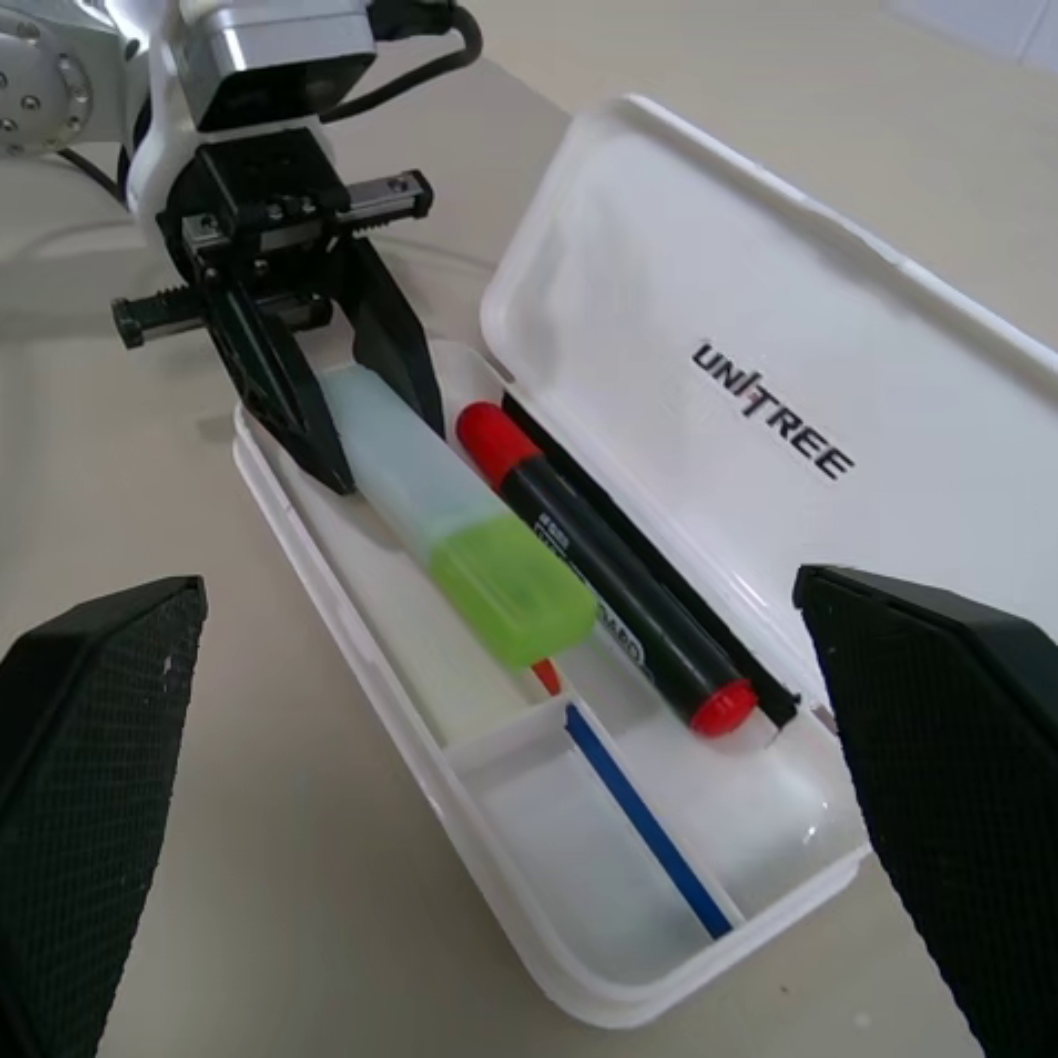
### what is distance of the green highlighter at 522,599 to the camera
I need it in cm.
21.9

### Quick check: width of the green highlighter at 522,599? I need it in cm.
2.9

